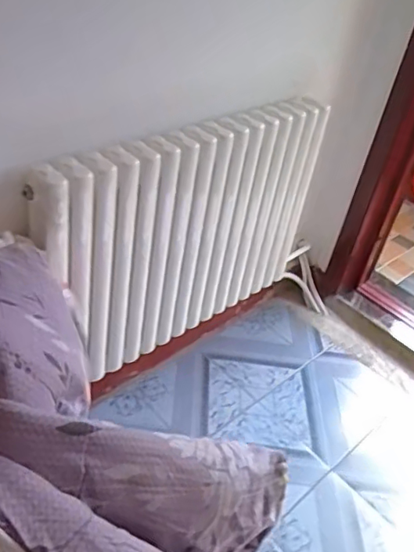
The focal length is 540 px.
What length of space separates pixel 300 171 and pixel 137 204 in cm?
64.2

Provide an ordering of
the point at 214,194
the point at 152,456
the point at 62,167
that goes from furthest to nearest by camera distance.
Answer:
the point at 214,194 > the point at 62,167 > the point at 152,456

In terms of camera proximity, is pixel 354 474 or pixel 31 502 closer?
pixel 31 502

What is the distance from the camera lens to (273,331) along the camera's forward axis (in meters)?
2.10

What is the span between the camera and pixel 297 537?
155.0 centimetres

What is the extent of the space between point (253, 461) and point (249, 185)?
109.9cm

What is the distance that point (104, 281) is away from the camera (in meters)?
1.31

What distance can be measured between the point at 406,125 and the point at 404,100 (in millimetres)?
101

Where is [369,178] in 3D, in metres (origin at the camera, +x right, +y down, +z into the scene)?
(0.581, -0.353, 1.932)

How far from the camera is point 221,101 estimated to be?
5.810 feet

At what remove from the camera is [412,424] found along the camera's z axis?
191.2 centimetres

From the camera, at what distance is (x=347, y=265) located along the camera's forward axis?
2.17m

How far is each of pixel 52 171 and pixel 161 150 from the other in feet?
0.88

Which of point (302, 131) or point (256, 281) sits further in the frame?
point (256, 281)

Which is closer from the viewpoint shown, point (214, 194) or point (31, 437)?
point (31, 437)

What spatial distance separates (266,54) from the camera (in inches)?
64.65

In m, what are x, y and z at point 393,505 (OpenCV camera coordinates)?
(0.537, 0.656, 1.669)

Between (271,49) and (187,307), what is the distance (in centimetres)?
83.8

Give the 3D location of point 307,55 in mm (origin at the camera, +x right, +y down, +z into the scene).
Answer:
(329, -719, 1705)

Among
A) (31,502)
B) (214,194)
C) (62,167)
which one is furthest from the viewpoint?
(214,194)

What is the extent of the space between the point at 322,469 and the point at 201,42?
132.5cm

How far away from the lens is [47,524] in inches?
14.00

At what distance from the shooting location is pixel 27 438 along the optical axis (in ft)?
1.20
